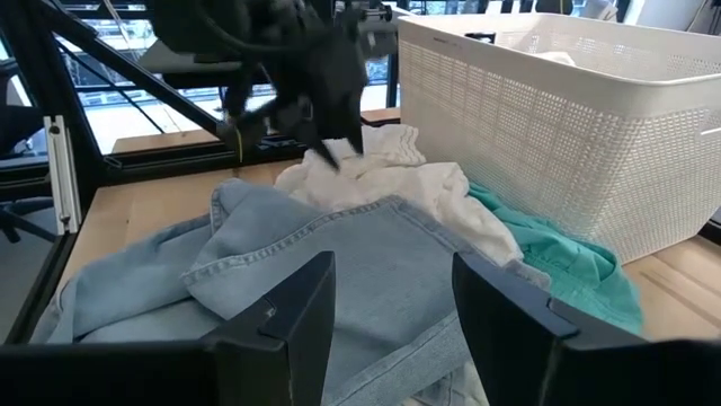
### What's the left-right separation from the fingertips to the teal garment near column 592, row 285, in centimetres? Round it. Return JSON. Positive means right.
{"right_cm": 17}

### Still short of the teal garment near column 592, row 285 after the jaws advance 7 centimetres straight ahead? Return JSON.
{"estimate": true}

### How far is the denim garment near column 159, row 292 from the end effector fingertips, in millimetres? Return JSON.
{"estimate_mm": 276}

